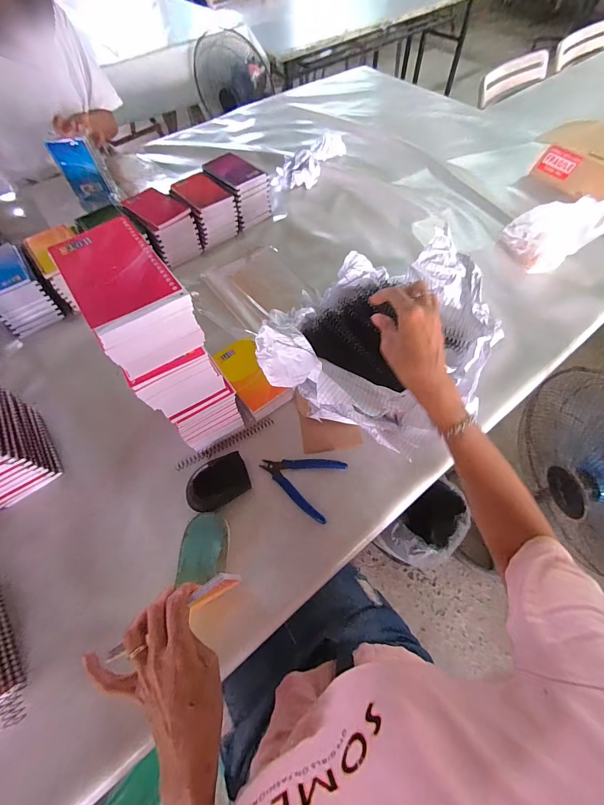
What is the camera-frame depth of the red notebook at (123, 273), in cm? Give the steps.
Edge pixels: (70, 292), (155, 252)
True size across the view: about 8.5 cm
Size in the image = sqrt((155 - 70)^2 + (292 - 252)^2) = 94 px
Focal length: about 340 px
Depth = focal length * true size / size in the image = 340 * 8.5 / 94 = 30.7 cm
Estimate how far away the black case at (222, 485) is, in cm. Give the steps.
Edge pixels: (186, 501), (245, 466)
True size across the view: about 9.9 cm
Size in the image = sqrt((245 - 186)^2 + (501 - 466)^2) = 69 px
Depth = focal length * true size / size in the image = 340 * 9.9 / 69 = 48.8 cm
